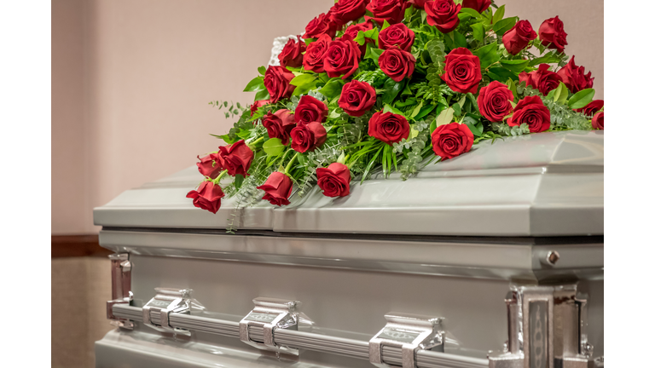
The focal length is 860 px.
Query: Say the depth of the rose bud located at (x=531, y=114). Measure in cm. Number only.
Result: 154.3
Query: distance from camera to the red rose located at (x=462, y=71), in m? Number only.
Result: 1.546
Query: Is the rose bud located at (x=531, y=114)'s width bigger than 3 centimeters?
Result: yes
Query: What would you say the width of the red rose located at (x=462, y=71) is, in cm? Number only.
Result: 7.1
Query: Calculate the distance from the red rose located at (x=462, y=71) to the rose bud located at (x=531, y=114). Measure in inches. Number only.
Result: 5.8
